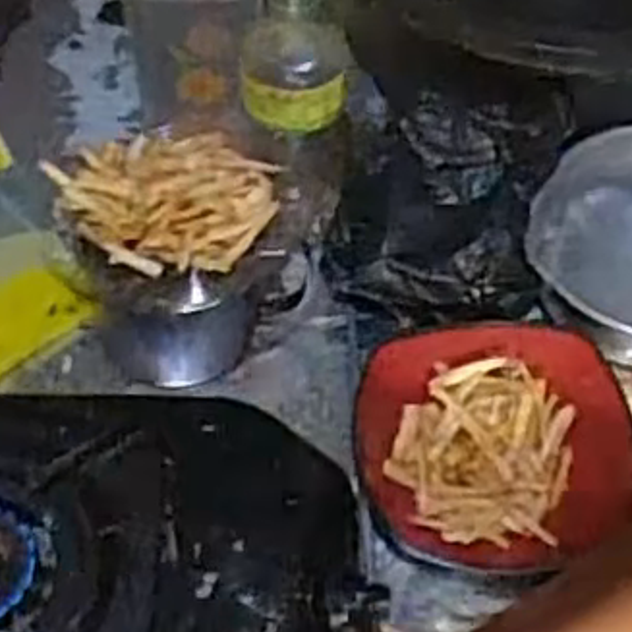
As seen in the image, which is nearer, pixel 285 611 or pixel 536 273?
pixel 285 611

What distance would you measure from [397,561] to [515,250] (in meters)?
0.234

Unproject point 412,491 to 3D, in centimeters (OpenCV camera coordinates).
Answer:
(6.5, 12.0, 81.9)

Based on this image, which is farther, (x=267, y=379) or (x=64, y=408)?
(x=267, y=379)

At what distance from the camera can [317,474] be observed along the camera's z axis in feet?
2.450

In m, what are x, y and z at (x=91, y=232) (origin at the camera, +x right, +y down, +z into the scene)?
(-0.155, -0.057, 0.806)

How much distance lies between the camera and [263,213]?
2.644 feet

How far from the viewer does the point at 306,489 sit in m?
0.737

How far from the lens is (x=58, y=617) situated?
67.2cm

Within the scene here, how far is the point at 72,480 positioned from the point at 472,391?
29.1 centimetres

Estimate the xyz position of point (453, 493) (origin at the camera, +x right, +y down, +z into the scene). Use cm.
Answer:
(9.2, 12.0, 81.2)

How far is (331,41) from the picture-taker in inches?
32.69

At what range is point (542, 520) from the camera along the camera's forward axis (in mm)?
822

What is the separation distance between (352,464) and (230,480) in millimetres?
148

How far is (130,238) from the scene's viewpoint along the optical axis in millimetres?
805

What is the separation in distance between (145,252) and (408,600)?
292 millimetres

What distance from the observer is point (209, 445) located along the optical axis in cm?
73.2

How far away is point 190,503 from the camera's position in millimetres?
710

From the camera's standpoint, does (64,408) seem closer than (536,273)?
Yes

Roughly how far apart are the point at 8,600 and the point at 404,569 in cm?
26.5

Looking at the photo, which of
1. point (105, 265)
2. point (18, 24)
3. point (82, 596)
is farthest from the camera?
point (18, 24)

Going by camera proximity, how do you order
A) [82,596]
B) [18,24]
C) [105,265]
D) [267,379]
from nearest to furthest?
[82,596] → [105,265] → [267,379] → [18,24]

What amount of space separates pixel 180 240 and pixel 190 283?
30 mm
